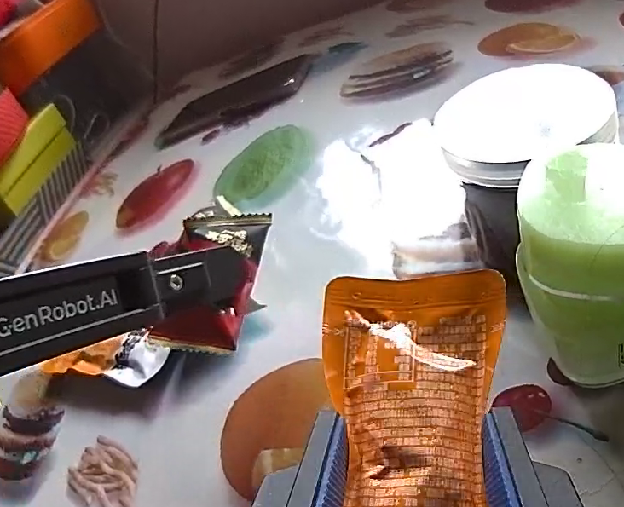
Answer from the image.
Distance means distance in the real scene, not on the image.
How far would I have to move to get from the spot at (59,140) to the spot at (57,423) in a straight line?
43.4 centimetres
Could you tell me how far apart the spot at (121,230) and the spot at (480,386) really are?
35.9 centimetres
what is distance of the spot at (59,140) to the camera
60.1 centimetres
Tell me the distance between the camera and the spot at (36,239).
55.6 centimetres
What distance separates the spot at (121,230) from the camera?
41.8 centimetres
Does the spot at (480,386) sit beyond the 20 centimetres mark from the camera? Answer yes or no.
no
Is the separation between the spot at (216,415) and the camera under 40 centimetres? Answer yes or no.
yes
